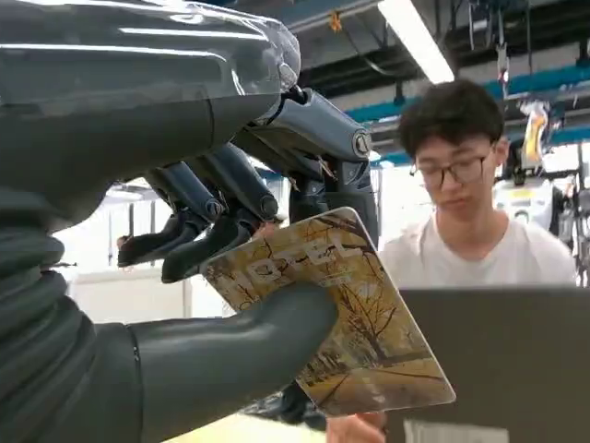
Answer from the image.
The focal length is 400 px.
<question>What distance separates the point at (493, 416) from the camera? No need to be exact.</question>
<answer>Approximately 22 centimeters</answer>
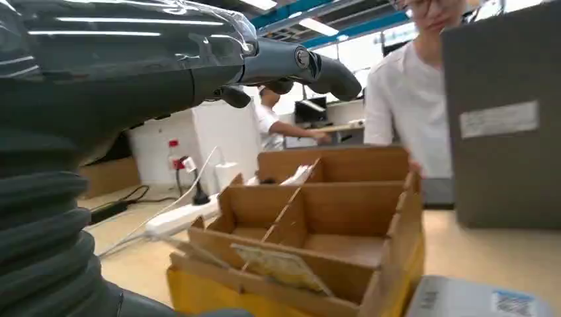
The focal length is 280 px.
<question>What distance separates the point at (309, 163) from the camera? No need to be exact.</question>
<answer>Approximately 33 centimeters</answer>
